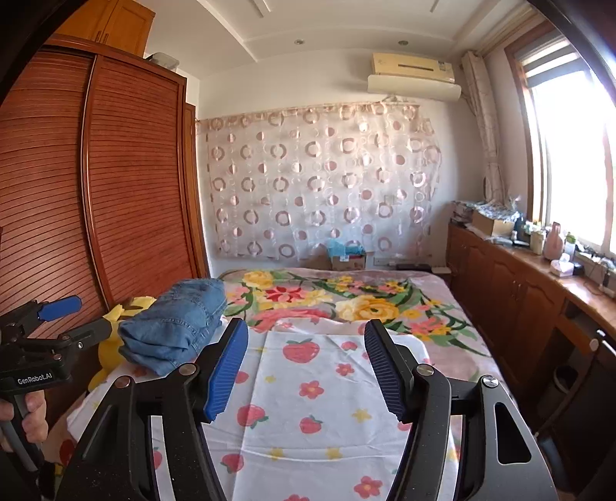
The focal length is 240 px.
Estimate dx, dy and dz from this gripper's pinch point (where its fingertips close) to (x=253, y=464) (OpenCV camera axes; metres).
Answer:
(-0.083, 0.265, 0.147)

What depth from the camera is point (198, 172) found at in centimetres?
225.5

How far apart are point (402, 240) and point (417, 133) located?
1.030 meters

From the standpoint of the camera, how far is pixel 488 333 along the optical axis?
1360mm

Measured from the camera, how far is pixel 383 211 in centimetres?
213.3

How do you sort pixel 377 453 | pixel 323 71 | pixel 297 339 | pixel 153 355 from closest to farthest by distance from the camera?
pixel 377 453 → pixel 153 355 → pixel 297 339 → pixel 323 71

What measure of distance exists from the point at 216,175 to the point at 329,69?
1.538 meters

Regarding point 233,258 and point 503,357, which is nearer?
point 503,357

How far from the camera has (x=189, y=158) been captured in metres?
1.316

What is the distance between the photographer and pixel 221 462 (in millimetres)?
272

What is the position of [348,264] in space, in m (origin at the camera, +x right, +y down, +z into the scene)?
(0.349, -0.010, 2.099)

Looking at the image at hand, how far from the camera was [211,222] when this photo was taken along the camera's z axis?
2.410m

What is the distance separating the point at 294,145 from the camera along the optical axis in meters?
2.054

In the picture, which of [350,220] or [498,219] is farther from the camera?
[350,220]

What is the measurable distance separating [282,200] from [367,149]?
918 millimetres

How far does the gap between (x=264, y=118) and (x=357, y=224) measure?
1.338 meters

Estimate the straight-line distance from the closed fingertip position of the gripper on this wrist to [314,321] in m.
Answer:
0.825

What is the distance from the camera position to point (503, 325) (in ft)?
3.954

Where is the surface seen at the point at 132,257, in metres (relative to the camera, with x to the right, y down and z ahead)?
(-0.808, -0.038, 0.927)

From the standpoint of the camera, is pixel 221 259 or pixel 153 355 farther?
pixel 221 259

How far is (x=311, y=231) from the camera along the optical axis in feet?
7.520

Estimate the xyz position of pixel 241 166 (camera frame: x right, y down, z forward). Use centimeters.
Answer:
(-63.6, -95.1, 217.7)

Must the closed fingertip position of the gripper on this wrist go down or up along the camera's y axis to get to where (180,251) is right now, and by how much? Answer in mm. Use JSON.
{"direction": "up", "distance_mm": 121}

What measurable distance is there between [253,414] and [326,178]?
6.725ft

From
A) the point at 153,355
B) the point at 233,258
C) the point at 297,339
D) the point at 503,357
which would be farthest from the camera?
the point at 233,258

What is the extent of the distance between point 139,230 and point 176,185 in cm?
40.1

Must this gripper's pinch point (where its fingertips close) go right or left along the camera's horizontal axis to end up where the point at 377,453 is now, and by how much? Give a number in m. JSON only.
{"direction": "right", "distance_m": 0.109}
